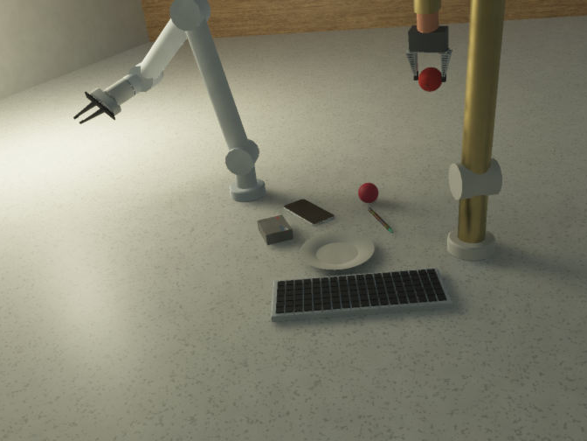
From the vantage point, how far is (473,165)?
1115 mm

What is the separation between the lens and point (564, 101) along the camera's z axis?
213.3 centimetres

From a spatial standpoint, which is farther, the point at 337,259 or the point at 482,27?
the point at 337,259

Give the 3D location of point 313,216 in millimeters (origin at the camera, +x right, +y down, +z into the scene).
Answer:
(53, -10, 1451)

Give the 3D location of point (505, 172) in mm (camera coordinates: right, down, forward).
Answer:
(627, -141, 1594)

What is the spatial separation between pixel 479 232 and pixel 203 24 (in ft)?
2.836

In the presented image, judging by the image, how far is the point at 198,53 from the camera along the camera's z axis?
1.428 meters

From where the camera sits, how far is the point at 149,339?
1072mm

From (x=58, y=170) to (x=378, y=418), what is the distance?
1617mm

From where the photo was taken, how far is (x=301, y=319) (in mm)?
1077

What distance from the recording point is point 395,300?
1073 mm

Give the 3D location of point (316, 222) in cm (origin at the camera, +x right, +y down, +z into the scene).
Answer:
(6.1, 0.6, 141.8)

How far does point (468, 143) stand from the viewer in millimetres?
1099

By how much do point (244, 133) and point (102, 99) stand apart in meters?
0.461

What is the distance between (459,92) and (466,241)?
1.381 meters

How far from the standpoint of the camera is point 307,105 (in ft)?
8.030

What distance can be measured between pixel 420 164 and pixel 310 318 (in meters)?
0.831

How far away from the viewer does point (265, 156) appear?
1920 mm

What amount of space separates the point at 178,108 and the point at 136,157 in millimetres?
667
